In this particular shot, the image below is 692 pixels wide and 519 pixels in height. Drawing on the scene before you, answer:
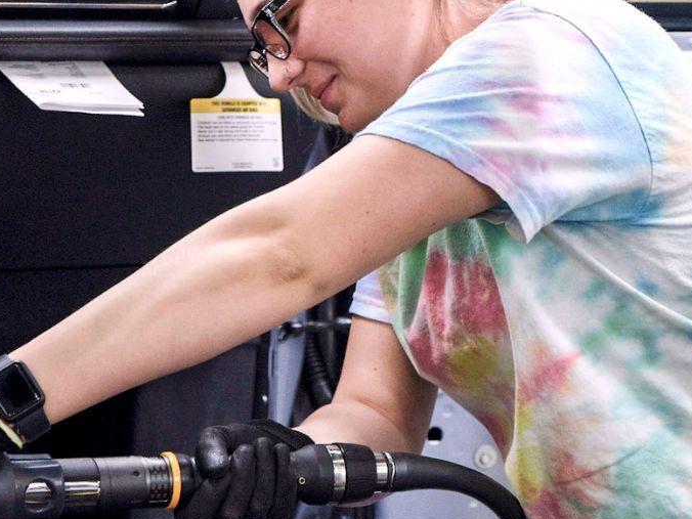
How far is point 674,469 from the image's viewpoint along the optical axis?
5.02 feet

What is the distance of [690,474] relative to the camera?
60.3 inches

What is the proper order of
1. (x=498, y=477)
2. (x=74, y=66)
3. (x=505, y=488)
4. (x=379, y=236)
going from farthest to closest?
(x=498, y=477) > (x=74, y=66) > (x=505, y=488) > (x=379, y=236)

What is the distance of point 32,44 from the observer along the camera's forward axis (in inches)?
82.5

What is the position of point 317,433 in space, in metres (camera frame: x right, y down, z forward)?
(-0.03, 0.17, 1.80)

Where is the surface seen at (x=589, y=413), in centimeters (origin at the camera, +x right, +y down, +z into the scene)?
(21, 13, 153)

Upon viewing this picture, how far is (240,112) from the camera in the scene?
2280 mm

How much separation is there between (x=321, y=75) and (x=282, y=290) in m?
0.34

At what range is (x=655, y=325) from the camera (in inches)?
59.6

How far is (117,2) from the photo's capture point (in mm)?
2164

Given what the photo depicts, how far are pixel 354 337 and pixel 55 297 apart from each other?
0.55m

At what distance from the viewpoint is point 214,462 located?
1.58 meters

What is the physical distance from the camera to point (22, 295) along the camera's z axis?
89.7 inches

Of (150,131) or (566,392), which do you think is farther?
(150,131)

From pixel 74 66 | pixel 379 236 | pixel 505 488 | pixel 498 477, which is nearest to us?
pixel 379 236

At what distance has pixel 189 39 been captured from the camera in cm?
221

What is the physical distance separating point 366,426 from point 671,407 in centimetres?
40

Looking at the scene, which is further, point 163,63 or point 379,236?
point 163,63

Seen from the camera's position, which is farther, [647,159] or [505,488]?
[505,488]

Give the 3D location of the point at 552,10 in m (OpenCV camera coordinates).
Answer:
(0.17, -0.20, 1.48)

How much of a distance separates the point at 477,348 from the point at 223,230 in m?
0.34

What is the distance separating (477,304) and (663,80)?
0.91ft

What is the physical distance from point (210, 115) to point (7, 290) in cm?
34
